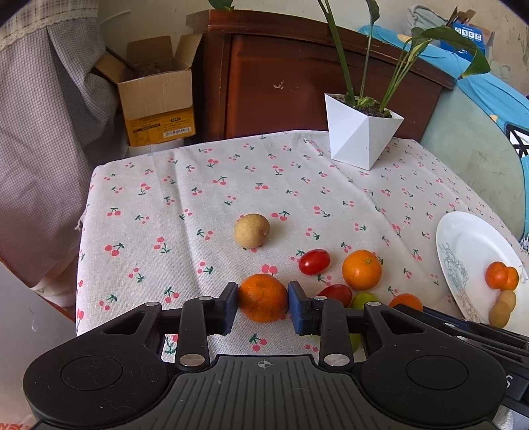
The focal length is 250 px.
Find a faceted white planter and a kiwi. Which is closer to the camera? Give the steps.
Faceted white planter: pixel (359, 138), depth: about 27.9 cm
Kiwi: pixel (250, 232), depth: about 18.6 cm
Comparison: 18.6 < 27.9
Answer: kiwi
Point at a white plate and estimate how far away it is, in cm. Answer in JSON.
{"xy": [469, 244], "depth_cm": 23.4}
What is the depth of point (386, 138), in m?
0.287
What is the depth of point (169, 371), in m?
0.057
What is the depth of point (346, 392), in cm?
4.8
